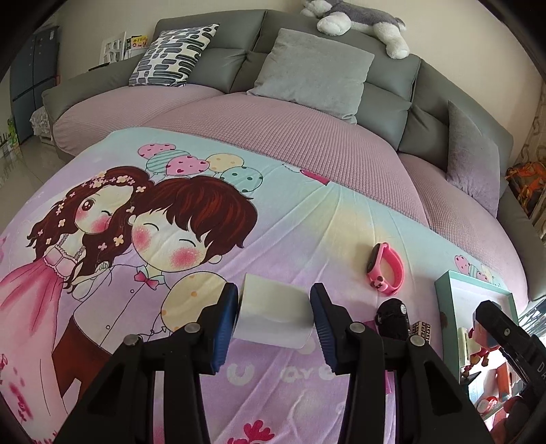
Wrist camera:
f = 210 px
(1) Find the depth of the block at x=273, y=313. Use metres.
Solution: 0.101
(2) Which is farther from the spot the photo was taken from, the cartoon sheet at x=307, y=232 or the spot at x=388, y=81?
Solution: spot at x=388, y=81
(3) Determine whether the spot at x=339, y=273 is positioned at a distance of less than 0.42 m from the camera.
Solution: Yes
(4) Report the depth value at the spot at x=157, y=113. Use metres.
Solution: 0.471
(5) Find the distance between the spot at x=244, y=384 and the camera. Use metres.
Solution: 0.131
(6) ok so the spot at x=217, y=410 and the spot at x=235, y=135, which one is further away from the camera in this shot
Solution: spot at x=235, y=135
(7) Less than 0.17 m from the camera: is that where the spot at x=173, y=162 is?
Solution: No
